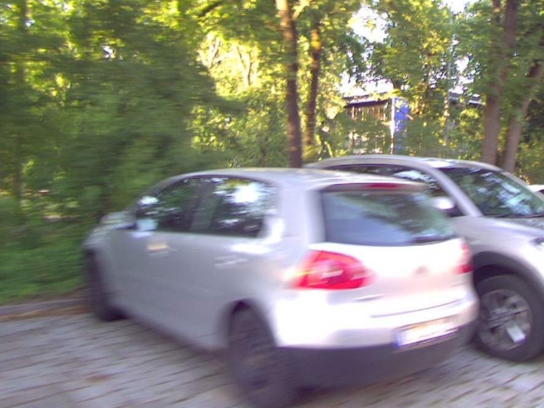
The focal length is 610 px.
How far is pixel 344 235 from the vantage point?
361cm

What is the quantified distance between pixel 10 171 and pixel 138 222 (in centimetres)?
512

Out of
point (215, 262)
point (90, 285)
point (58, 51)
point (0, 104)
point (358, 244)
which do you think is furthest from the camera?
point (58, 51)

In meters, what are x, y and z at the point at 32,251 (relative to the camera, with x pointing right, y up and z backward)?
(-2.62, -0.51, -6.97)

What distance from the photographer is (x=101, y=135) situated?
24.6 ft

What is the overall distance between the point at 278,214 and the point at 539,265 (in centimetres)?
226

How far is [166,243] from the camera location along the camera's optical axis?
476cm

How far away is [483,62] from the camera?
1261 cm

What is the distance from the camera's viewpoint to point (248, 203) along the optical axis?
14.8 ft

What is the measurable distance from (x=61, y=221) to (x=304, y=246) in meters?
4.76

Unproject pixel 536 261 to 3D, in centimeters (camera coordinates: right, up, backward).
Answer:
(210, -43, -469)

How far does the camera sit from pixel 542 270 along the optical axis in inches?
182

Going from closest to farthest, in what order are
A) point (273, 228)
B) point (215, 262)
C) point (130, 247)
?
point (273, 228) → point (215, 262) → point (130, 247)

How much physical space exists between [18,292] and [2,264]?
41 centimetres

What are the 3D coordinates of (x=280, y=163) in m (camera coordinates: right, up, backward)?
(0.06, 0.27, -4.31)

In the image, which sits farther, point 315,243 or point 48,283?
point 48,283

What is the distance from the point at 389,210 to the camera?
448 centimetres

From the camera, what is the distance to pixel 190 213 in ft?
15.6

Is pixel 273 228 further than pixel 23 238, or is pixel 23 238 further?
pixel 23 238

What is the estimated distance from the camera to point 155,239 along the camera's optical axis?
196 inches

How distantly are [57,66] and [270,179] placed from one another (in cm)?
571

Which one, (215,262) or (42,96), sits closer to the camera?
(215,262)

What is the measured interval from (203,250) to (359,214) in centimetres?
112
